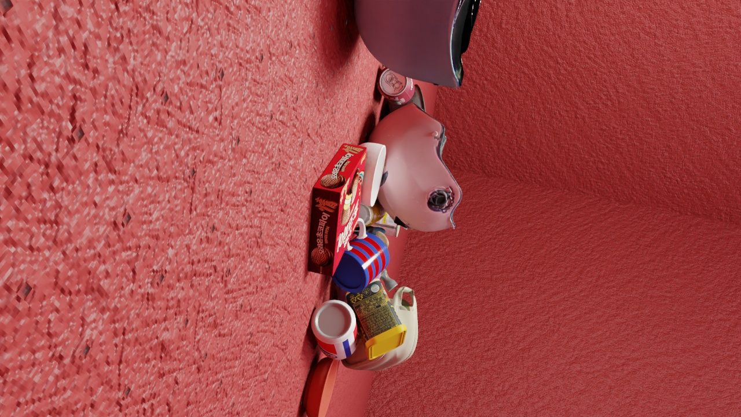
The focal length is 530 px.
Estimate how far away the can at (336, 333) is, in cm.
88.0
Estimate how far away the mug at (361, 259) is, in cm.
88.3
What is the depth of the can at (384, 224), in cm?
125.7
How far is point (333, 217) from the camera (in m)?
0.747
